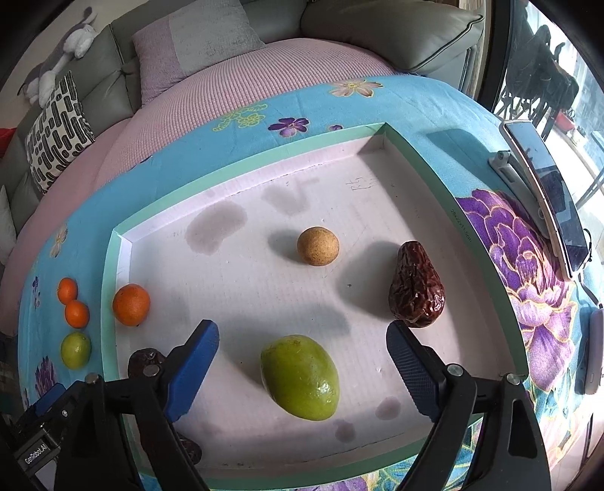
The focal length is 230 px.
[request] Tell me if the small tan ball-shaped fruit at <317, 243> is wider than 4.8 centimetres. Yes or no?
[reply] No
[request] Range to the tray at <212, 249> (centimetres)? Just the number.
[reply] 17.9
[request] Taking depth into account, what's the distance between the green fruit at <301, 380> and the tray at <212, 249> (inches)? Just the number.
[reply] 5.0
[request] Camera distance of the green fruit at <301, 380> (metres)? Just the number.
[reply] 0.099
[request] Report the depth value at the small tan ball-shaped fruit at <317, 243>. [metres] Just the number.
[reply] 0.140
